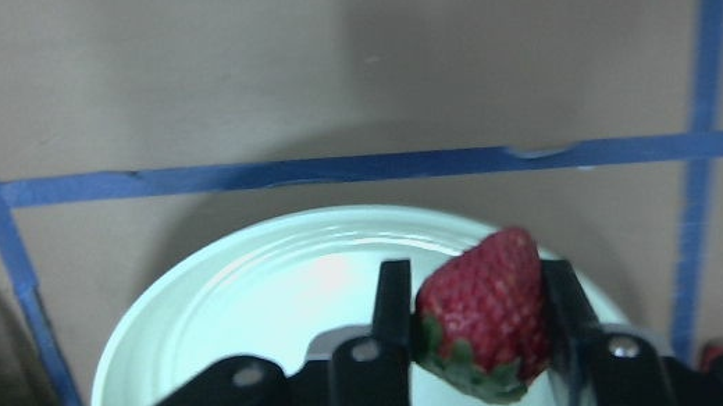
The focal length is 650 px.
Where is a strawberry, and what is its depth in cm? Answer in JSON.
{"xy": [480, 326], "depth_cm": 12.4}
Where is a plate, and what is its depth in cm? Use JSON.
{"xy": [288, 278], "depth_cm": 23.0}
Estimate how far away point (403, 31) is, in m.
0.205
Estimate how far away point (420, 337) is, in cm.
13.0
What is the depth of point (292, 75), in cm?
21.0
